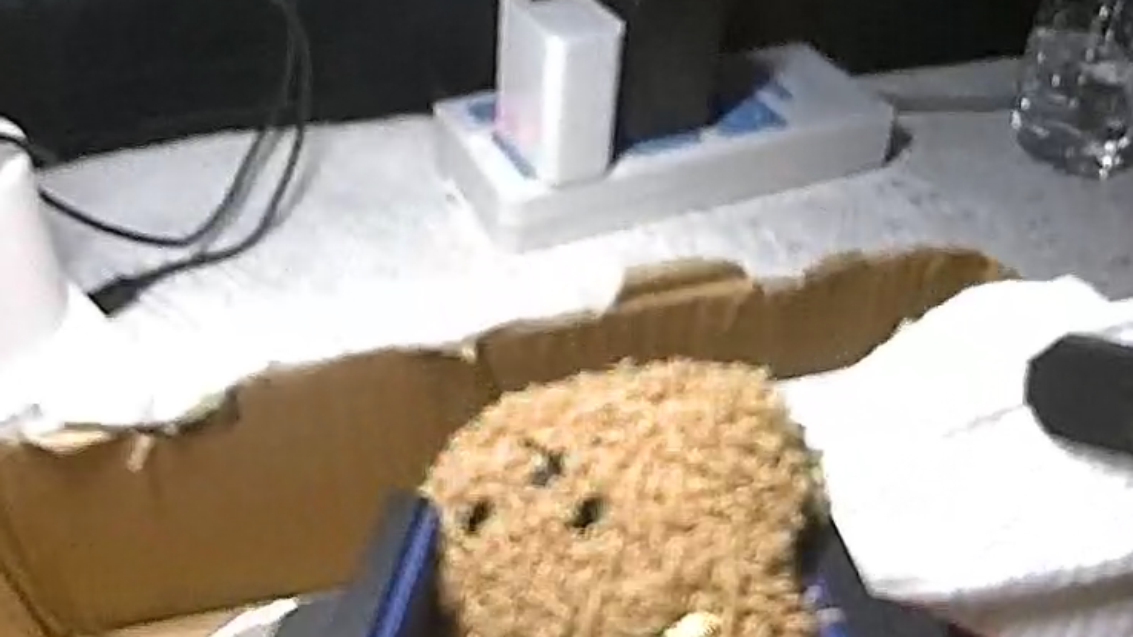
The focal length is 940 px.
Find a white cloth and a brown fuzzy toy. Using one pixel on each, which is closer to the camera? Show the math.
White cloth: at (1069, 556), depth ≈ 14.0 cm
Brown fuzzy toy: at (625, 514), depth ≈ 10.4 cm
Compare the depths: 10.4 < 14.0
Answer: brown fuzzy toy
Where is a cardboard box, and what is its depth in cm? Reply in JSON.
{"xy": [80, 562], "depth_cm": 17.4}
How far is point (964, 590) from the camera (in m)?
0.143
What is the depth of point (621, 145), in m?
0.341
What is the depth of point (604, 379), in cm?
12.6
